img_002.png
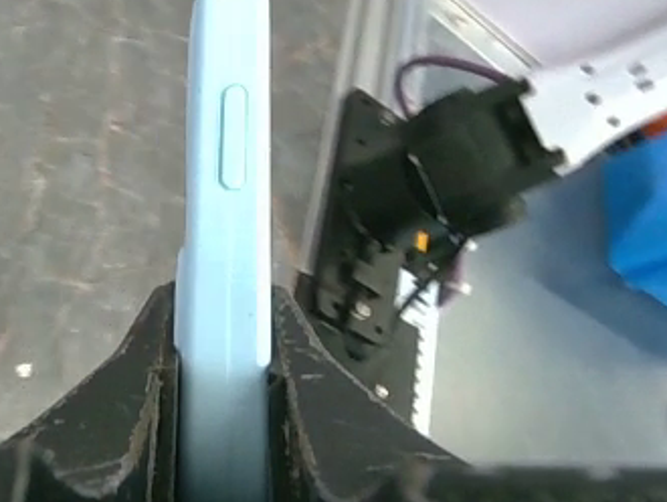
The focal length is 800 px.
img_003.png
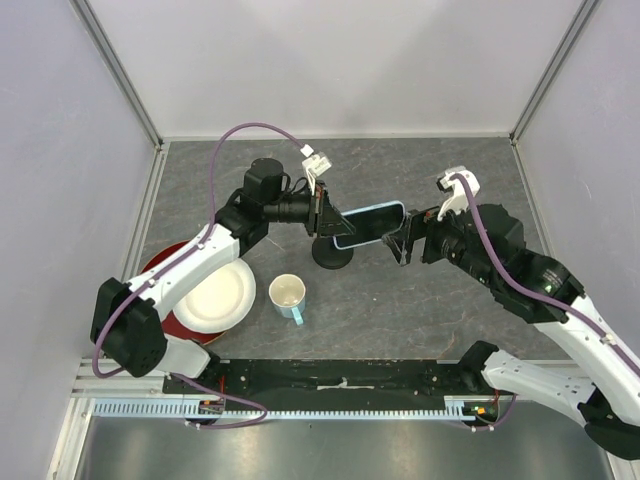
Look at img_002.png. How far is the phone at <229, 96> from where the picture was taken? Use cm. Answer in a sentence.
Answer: The camera depth at the phone at <229, 96> is 11.7 cm.
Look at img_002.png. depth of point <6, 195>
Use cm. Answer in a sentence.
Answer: Seen from the camera, point <6, 195> lies at a depth of 40.1 cm.
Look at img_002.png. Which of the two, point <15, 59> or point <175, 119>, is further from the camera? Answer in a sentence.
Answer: Checking point <15, 59> against point <175, 119>, the farther from the camera turns out to be point <175, 119>.
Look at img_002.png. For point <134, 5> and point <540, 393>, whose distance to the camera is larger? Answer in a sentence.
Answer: Between point <134, 5> and point <540, 393>, the object deeper in the scene is point <540, 393>.
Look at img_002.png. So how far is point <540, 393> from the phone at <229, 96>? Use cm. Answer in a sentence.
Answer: The segment joining point <540, 393> and the phone at <229, 96> has a length of 59.5 cm.
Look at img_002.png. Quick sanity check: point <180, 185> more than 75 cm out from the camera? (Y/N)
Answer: N
